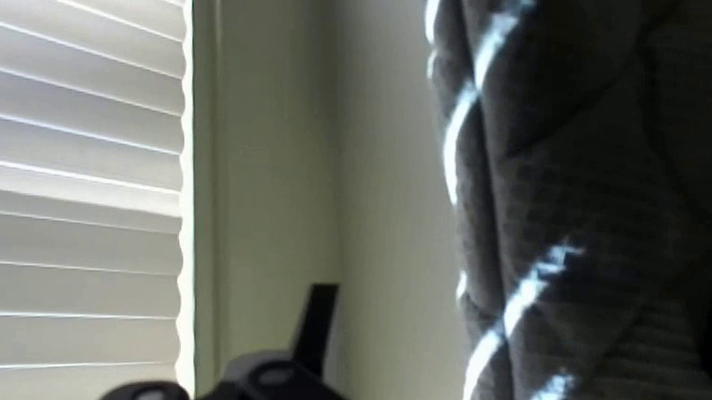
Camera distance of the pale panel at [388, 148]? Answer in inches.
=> 15.5
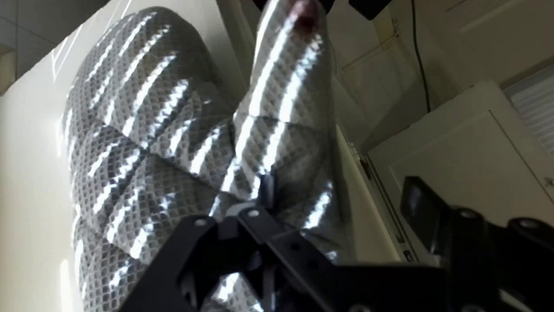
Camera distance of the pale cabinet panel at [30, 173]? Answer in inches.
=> 12.8
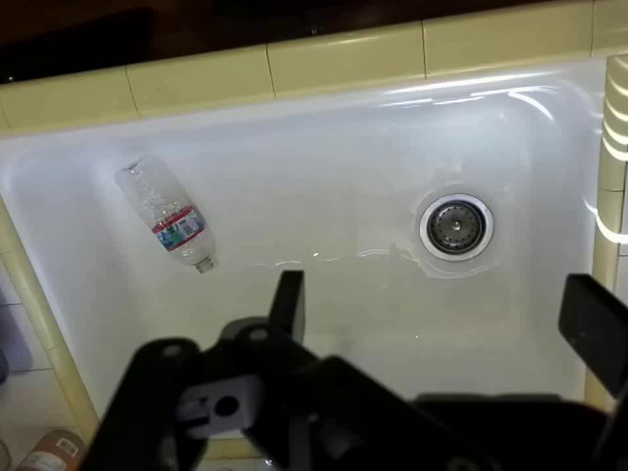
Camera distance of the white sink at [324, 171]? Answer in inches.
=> 27.2
